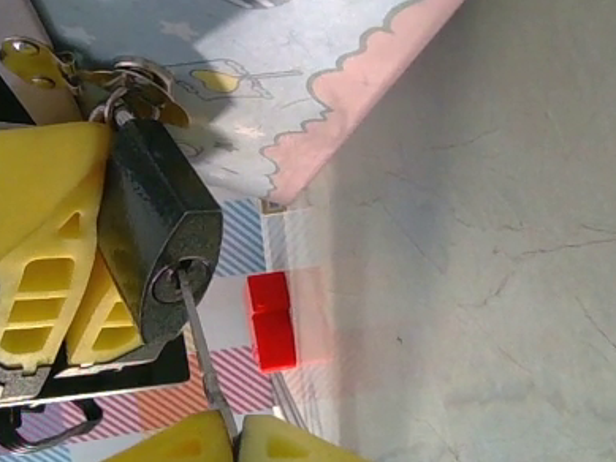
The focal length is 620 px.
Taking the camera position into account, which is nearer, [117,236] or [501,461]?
[117,236]

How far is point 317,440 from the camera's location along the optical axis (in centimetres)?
8.2

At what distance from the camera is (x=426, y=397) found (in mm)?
249

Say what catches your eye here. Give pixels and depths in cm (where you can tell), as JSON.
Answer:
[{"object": "key", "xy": [206, 363]}, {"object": "padlock", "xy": [154, 219], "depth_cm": 10.1}]

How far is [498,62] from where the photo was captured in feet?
0.53

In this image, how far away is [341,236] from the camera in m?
0.34

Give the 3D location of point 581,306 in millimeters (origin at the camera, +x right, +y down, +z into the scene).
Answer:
(60, 16, 146)

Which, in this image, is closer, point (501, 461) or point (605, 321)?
point (605, 321)

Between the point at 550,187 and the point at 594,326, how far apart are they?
32mm

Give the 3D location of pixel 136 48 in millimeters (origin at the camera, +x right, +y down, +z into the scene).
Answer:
(-32, -34, 113)

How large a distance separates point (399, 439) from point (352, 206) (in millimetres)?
109

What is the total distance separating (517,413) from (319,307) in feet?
0.80

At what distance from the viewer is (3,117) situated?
181 mm

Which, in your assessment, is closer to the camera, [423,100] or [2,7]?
[2,7]

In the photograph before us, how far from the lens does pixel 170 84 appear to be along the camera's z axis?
0.404 feet

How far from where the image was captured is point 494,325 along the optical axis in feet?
0.61

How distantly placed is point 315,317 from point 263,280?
106 millimetres

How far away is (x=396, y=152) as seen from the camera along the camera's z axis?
24.0cm
